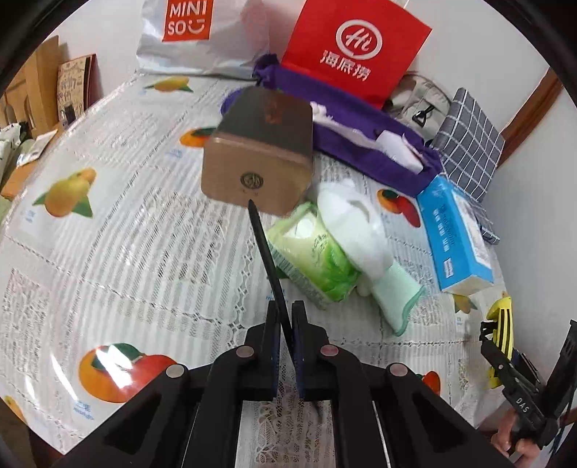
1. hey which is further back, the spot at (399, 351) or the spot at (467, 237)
the spot at (467, 237)
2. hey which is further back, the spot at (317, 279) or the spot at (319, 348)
the spot at (317, 279)
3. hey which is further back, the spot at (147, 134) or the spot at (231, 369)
the spot at (147, 134)
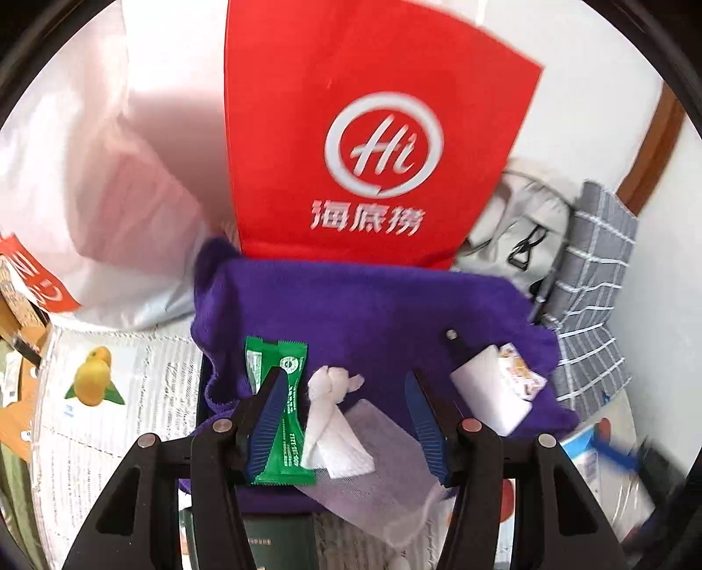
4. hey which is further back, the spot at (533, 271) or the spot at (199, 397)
the spot at (533, 271)
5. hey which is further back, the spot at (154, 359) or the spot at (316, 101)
the spot at (154, 359)
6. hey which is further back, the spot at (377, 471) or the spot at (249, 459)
the spot at (377, 471)
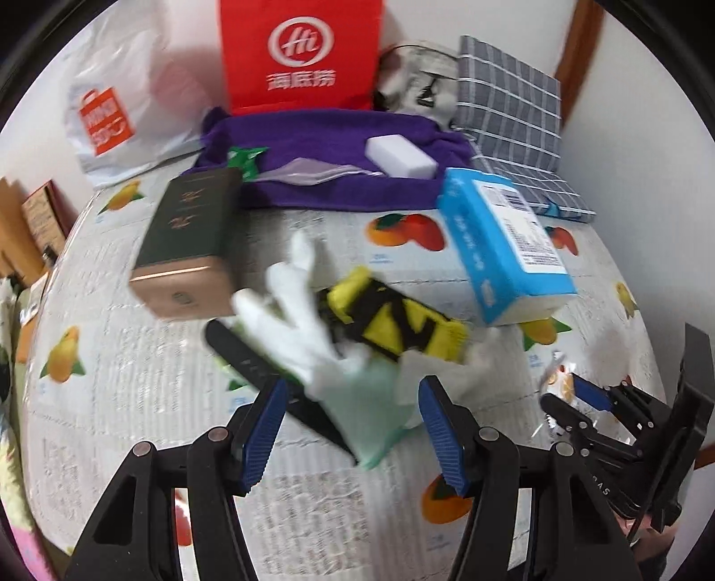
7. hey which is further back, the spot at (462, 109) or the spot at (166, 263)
the spot at (462, 109)
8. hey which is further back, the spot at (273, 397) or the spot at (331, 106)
the spot at (331, 106)
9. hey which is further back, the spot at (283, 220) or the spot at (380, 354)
the spot at (283, 220)
